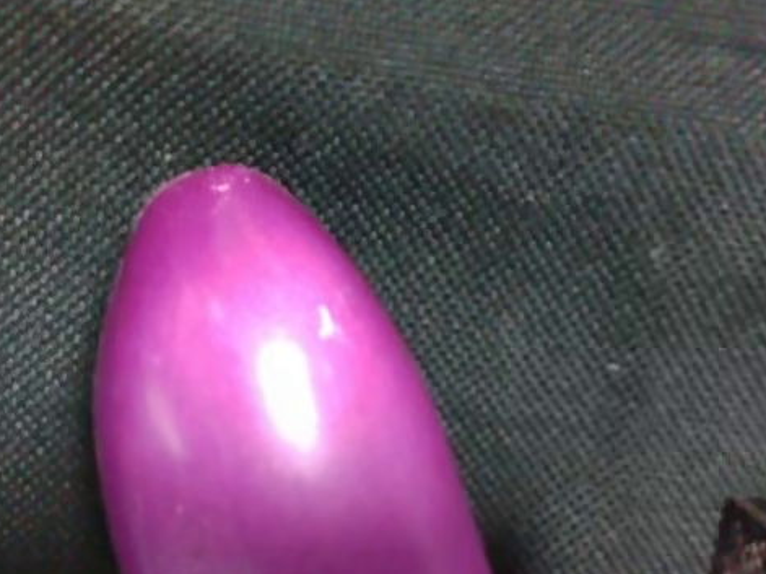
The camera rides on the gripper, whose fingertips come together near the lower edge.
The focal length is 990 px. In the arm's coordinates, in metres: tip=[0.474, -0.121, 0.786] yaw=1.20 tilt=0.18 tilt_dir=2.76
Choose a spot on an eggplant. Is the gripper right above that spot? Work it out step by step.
Eggplant: pixel (288, 485)
Spot straight below the gripper: (325, 565)
Offset right in the picture ≈ -0.004 m
Offset up in the picture ≈ 0.010 m
Picture right, in the arm's axes = (cos(yaw), sin(yaw)) = (cos(1.20), sin(1.20)) = (0.362, 0.932)
Picture up, in the arm's axes = (-sin(yaw), cos(yaw)) = (-0.932, 0.362)
Move = offset right × picture right + offset up × picture up = -0.004 × (0.362, 0.932) + 0.010 × (-0.932, 0.362) = (-0.011, 0.000) m
New position = tip + move = (0.474, -0.121) + (-0.011, 0.000) = (0.463, -0.121) m
Distance to move = √((-0.011)² + 0.000²) = 0.011 m
Lined up (within 0.02 m)? 0.011 < 0.02, so yes
